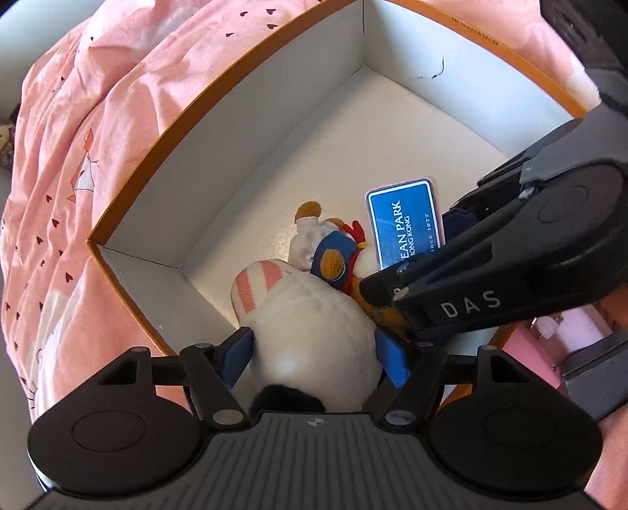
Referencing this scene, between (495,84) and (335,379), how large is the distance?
0.788 feet

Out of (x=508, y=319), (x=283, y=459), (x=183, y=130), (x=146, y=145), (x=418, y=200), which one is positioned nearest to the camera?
(x=283, y=459)

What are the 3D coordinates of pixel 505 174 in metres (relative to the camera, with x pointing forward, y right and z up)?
(0.128, 0.101, 0.047)

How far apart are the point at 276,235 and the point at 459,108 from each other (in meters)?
0.21

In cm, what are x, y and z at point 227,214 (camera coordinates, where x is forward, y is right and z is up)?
(25.6, -7.9, 4.4)

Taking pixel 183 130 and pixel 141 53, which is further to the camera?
pixel 141 53

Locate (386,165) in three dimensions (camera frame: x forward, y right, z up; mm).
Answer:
(246, 63, 86)

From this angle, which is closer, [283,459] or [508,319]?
[283,459]

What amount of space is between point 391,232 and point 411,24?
0.18 meters

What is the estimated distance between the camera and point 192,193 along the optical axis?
0.20 metres

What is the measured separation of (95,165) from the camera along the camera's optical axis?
0.28m

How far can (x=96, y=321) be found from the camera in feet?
0.66

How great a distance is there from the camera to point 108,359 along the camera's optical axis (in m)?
0.18

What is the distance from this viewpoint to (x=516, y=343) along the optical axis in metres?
0.20

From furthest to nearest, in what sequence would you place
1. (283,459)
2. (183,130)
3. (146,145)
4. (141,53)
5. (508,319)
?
1. (141,53)
2. (146,145)
3. (183,130)
4. (508,319)
5. (283,459)

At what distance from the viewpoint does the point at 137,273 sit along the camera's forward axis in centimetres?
17.7

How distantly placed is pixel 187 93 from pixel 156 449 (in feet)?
1.04

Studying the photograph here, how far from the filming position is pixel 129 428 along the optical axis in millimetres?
47

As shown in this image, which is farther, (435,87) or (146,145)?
(146,145)

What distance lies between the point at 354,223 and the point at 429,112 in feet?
0.47

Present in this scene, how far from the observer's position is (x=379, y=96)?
0.26m

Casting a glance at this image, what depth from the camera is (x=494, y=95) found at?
179mm

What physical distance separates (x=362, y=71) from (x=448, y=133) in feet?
0.37
